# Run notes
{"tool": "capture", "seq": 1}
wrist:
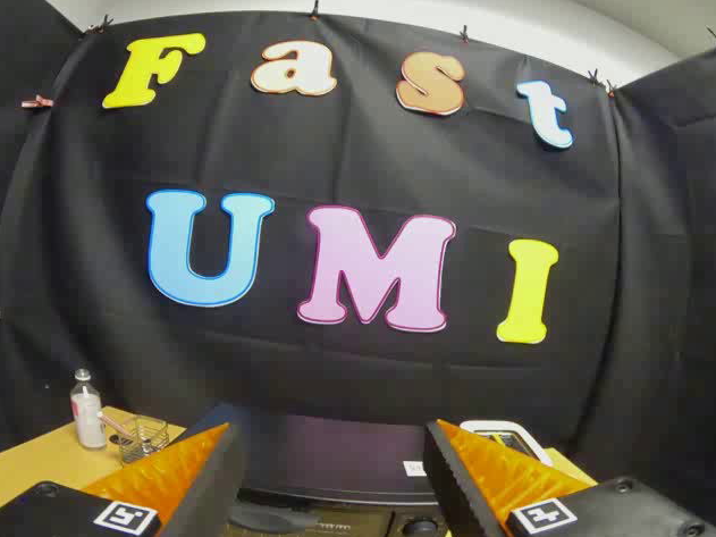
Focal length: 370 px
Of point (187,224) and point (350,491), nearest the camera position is point (350,491).
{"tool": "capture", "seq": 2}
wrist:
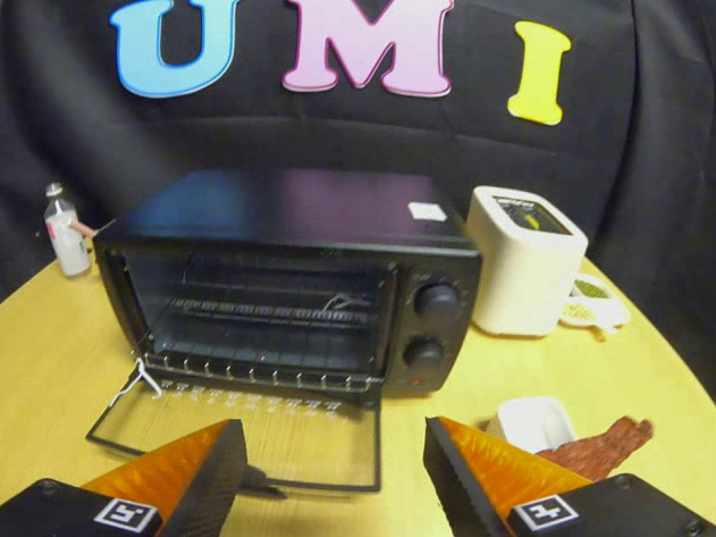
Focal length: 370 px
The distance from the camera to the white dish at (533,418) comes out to 0.291 metres.
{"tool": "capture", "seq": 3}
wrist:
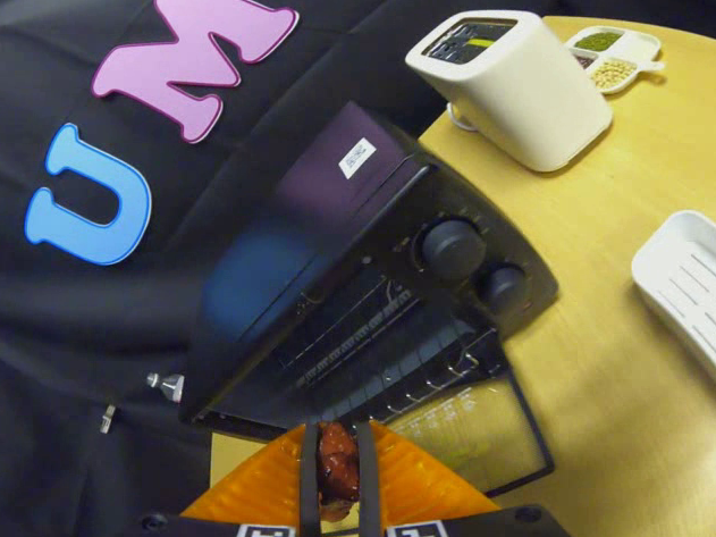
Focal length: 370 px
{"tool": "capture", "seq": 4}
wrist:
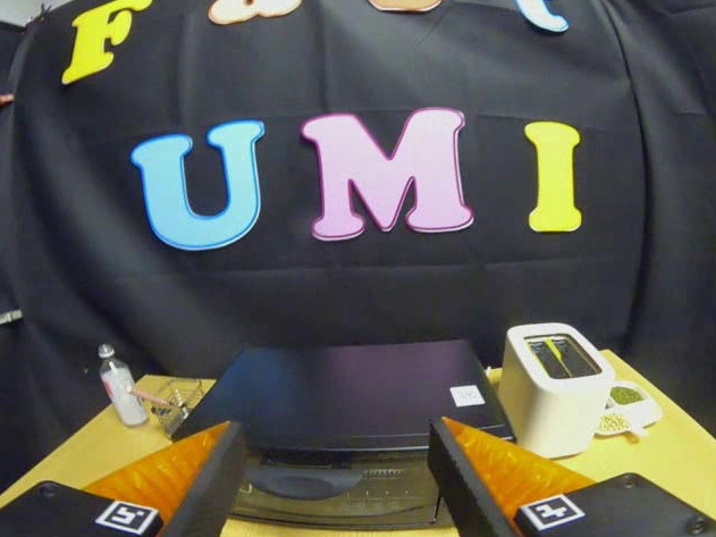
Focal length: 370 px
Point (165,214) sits 0.832 metres from the camera.
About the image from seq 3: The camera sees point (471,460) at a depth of 0.267 metres.
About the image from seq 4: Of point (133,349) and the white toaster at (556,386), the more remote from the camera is point (133,349).
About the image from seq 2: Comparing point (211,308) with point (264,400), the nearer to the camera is point (264,400).
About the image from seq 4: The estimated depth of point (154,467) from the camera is 0.093 metres.
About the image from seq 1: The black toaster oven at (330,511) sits 0.294 metres from the camera.
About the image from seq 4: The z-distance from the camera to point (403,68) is 0.772 metres.
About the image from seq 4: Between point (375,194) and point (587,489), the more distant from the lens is point (375,194).
